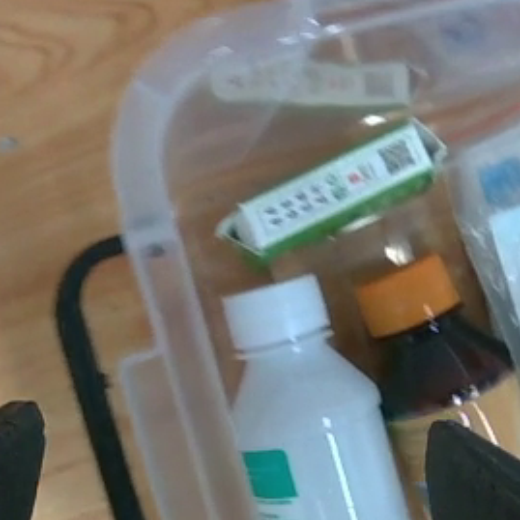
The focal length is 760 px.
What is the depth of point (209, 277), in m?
0.247
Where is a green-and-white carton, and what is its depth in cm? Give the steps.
Position in the image: (335, 192)
Edge pixels: (238, 245), (431, 149)
Size in the image = sqrt((431 - 238)^2 + (245 - 149)^2) = 216 px
Actual size: about 6.3 cm
Distance = focal length * actual size / size in the image = 760 * 6.3 / 216 = 22.2 cm
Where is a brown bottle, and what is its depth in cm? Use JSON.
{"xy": [432, 356], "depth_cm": 21.9}
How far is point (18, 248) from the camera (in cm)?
24.3
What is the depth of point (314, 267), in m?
0.252
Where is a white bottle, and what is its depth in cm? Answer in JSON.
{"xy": [323, 491], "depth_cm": 20.9}
